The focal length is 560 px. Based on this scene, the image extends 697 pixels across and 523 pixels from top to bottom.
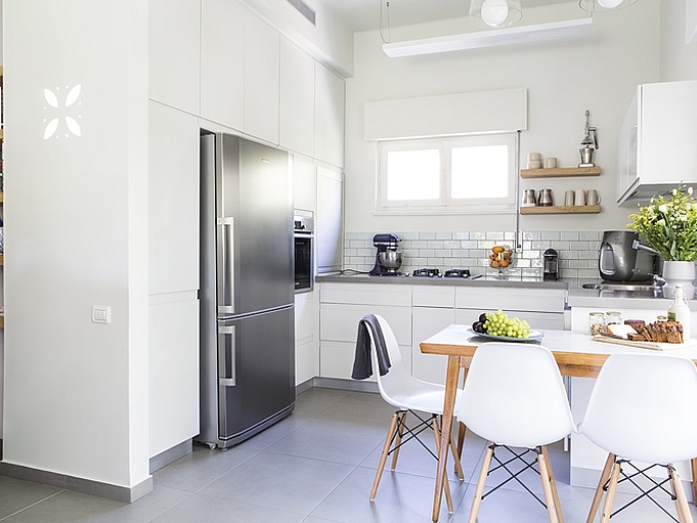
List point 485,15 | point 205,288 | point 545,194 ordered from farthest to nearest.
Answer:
point 545,194
point 205,288
point 485,15

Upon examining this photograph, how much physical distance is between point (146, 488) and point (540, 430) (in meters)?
1.92

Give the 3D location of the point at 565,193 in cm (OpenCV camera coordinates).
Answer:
(185, -57, 475)

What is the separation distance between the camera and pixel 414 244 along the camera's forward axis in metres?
5.37

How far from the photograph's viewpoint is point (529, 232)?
4947 millimetres

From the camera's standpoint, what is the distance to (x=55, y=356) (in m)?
2.94

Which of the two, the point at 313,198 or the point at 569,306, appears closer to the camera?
the point at 569,306

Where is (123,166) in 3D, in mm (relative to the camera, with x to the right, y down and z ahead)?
(-1080, -457, 2736)

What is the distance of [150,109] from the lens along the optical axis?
304cm

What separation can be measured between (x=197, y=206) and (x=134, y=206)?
23.9 inches

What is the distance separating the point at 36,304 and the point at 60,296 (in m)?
0.19

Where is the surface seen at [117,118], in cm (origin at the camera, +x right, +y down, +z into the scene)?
(-112, -69, 275)

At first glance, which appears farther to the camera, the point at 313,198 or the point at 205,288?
the point at 313,198

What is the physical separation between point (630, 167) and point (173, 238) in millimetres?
2727

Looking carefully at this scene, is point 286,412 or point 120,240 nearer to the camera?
point 120,240

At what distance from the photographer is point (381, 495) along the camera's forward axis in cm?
277

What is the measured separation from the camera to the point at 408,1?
15.6ft

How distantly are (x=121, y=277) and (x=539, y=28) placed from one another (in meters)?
3.38

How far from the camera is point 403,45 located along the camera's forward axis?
4.52 meters

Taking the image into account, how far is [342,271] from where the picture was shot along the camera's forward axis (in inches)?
218

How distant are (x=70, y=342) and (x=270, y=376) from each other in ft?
4.29

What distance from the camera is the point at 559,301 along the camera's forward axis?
4167mm

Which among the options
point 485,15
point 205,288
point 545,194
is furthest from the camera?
point 545,194
